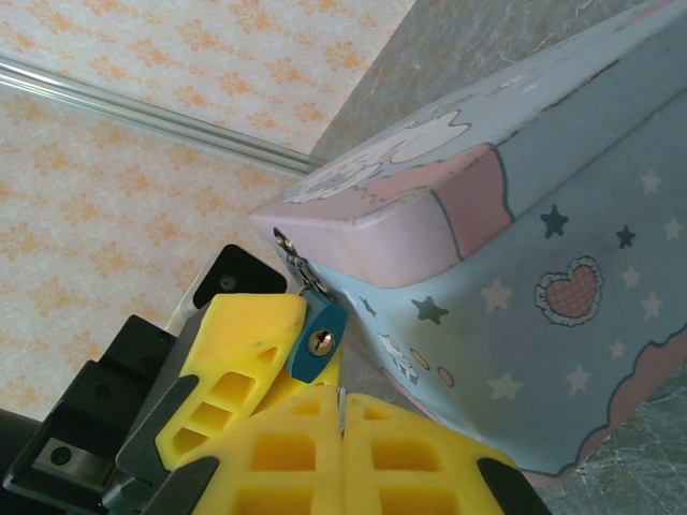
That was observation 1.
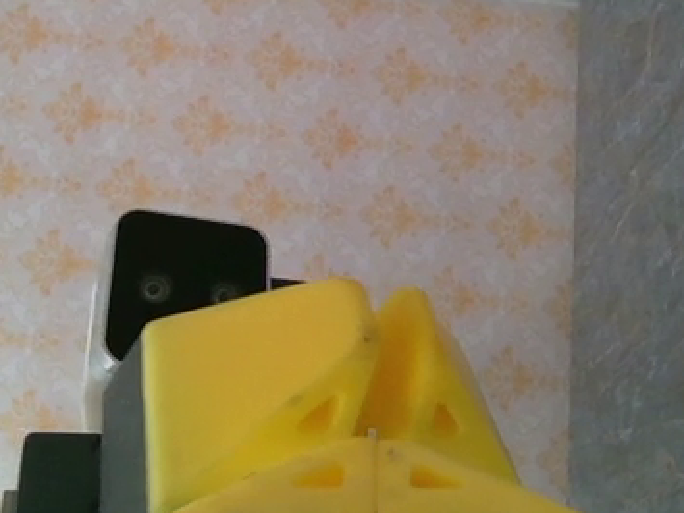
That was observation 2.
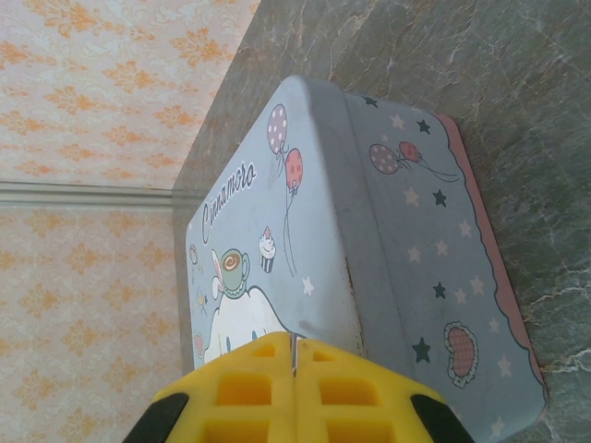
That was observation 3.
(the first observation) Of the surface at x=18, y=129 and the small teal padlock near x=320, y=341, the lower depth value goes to the small teal padlock near x=320, y=341.
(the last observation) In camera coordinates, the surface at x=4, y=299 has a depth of 594 mm.
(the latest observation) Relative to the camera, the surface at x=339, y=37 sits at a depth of 223 mm.
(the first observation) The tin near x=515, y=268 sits 85 mm from the camera.
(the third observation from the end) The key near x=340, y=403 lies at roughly 84 mm from the camera.
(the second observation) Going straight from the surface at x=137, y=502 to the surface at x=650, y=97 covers 492 mm.
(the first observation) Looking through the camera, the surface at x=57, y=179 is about 660 mm away.
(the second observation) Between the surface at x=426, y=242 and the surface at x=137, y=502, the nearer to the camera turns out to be the surface at x=137, y=502.
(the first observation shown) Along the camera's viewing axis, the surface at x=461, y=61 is 336 mm out.
